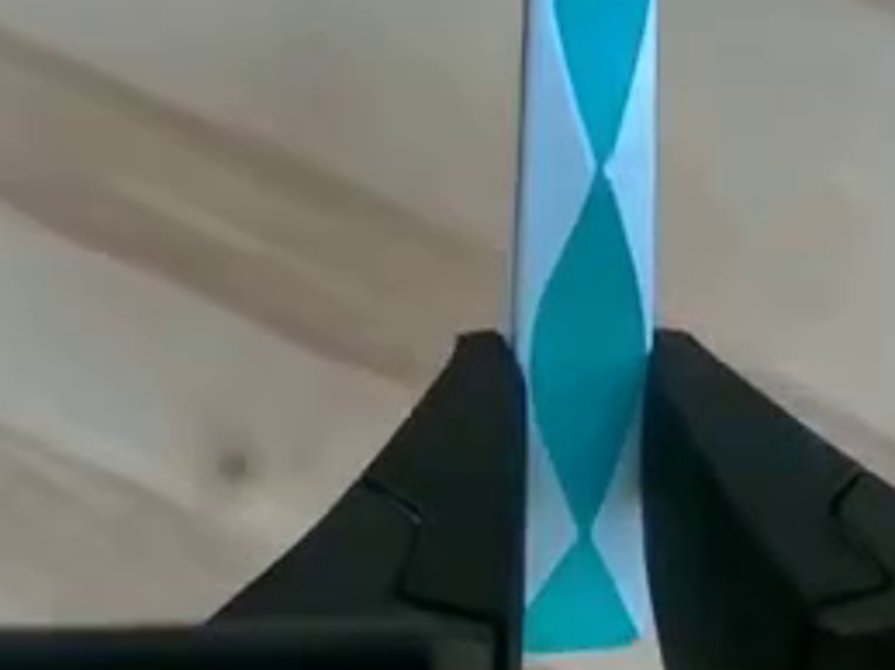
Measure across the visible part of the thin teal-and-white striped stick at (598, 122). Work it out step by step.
Real size: about 1.1 cm
Opposite edges: (521, 121), (655, 123)
Apparent size = sqrt((655 - 521)^2 + (123 - 121)^2) = 134 px
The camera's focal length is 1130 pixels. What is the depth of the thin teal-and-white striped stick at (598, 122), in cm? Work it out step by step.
Distance from the camera = focal length * real size / apparent size = 1130 * 1.1 / 134 = 9.3 cm
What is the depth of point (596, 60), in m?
0.09
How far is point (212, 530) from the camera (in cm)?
17.4
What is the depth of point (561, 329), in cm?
9.5
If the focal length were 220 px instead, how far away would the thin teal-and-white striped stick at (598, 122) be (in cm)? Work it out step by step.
Distance from the camera = focal length * real size / apparent size = 220 * 1.1 / 134 = 1.8 cm
